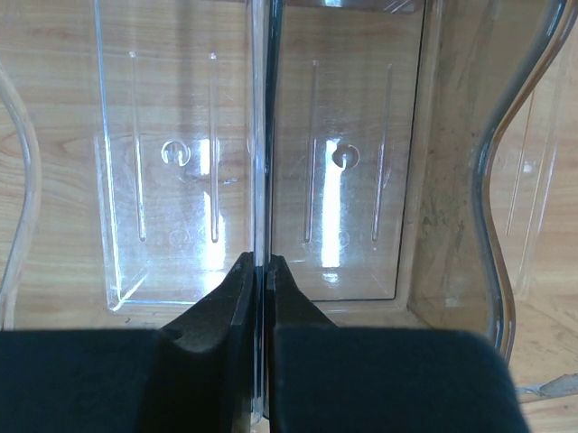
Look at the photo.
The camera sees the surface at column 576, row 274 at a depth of 13 inches.
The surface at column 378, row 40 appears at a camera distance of 10 inches.
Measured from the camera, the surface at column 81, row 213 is 10 inches away.
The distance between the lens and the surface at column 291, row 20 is 10 inches.
